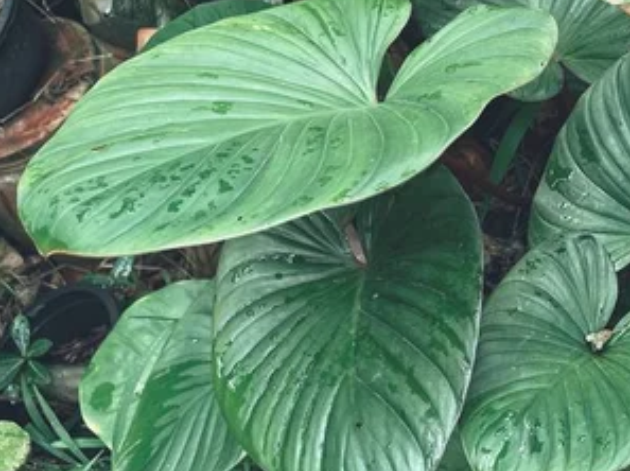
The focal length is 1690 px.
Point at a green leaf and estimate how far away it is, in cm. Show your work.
Position in the image: (266, 121)
Edge pixels: (20, 202), (554, 32)
Size in pixels = sqrt((554 - 20)^2 + (202 - 32)^2) = 560 px
Actual size: about 28.2 cm
Depth = focal length * actual size / size in pixels = 1690 * 28.2 / 560 = 85.1 cm
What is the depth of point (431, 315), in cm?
89.3
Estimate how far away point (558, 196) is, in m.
0.962
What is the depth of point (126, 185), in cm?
82.6
